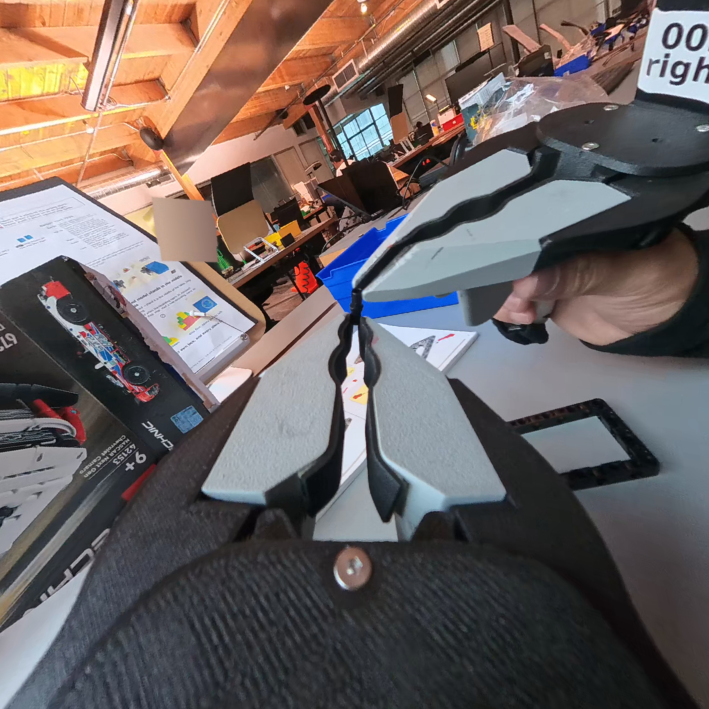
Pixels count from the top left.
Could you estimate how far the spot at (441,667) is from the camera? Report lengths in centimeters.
4.1 centimeters.

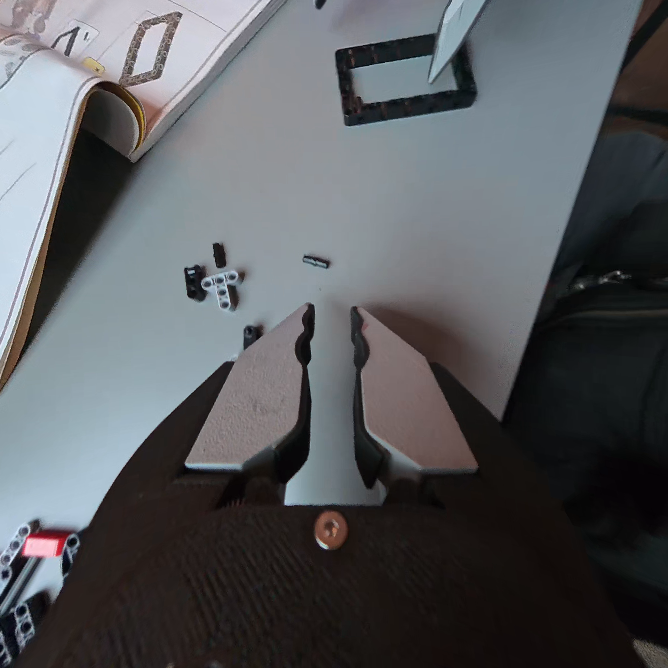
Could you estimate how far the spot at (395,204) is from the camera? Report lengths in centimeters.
18.2 centimeters.

